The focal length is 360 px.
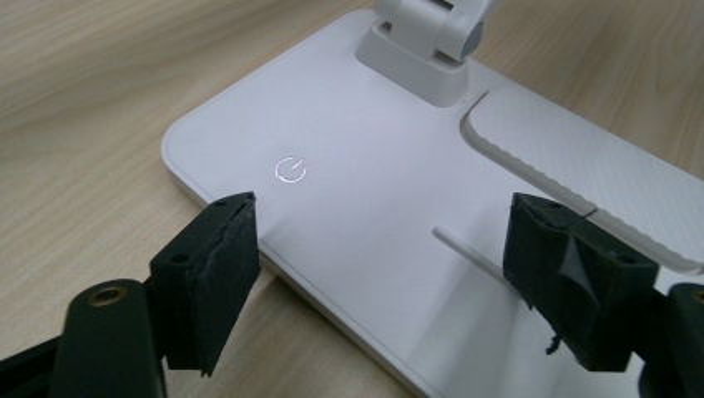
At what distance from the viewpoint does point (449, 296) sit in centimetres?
11.4

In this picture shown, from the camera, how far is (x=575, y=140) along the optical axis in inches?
5.61

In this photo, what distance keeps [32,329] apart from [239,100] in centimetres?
9.8

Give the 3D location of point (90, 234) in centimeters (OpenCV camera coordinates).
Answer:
(-8.3, 1.1, 11.3)

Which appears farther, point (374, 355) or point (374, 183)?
point (374, 183)

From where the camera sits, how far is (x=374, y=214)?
0.13 meters

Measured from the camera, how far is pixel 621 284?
0.07 m

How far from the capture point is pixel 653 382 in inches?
2.49

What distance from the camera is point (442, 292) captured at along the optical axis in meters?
0.11

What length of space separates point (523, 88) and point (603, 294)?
0.11 m

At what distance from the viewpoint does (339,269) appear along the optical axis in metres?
0.11

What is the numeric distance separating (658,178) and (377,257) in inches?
4.59

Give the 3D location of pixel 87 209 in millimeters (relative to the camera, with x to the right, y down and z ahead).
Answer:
(-87, 4, 117)

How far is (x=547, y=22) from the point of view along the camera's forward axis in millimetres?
211

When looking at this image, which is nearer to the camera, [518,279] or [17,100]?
[518,279]

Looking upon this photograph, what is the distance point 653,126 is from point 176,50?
22.5 centimetres

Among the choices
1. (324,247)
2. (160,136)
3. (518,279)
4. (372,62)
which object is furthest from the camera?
(372,62)

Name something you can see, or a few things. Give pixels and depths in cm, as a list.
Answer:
- little power sign (291, 169): 13.2 cm
